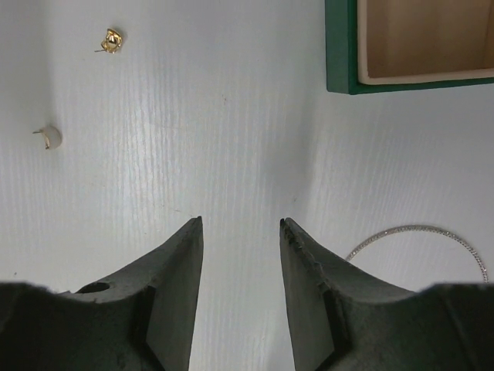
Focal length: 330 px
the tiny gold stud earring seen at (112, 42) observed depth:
19.1 cm
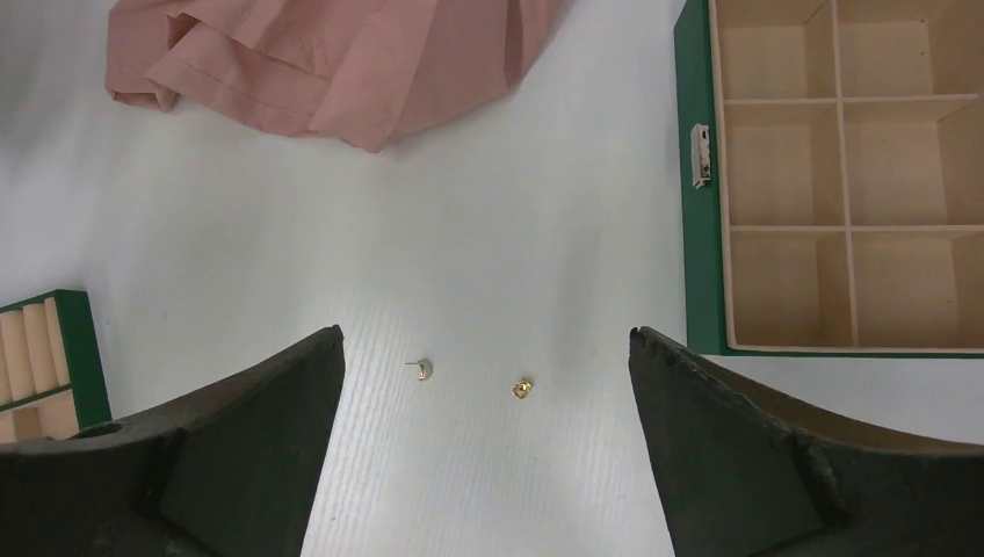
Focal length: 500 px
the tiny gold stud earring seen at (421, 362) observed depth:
33.3 cm
